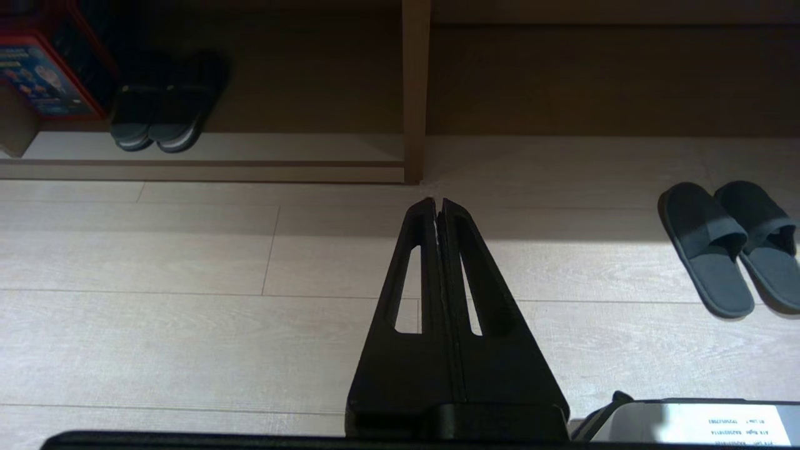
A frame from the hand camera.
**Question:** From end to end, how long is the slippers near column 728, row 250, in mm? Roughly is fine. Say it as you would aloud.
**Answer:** two hundred sixty-seven millimetres

